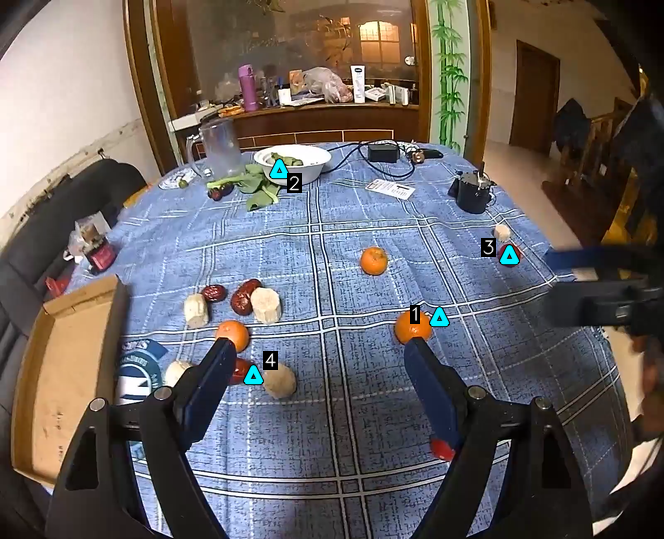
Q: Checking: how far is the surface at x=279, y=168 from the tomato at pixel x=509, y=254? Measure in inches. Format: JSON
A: {"result_in": 15.5}
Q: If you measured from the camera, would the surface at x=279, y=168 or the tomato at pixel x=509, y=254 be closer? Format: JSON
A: {"result": "tomato at pixel x=509, y=254"}
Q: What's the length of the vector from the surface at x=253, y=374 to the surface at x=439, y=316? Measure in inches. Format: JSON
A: {"result_in": 7.5}
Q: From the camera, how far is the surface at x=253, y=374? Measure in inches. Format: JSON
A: {"result_in": 8.3}
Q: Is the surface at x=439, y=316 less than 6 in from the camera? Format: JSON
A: {"result": false}
